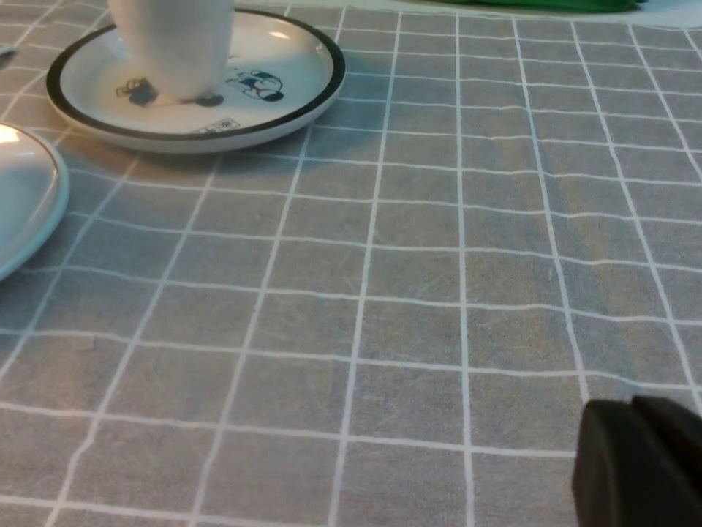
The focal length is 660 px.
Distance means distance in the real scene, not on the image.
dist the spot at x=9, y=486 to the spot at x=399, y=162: 249 millimetres
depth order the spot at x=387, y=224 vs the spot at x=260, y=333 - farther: The spot at x=387, y=224
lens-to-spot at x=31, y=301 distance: 302 millimetres
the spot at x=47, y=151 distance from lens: 359 millimetres
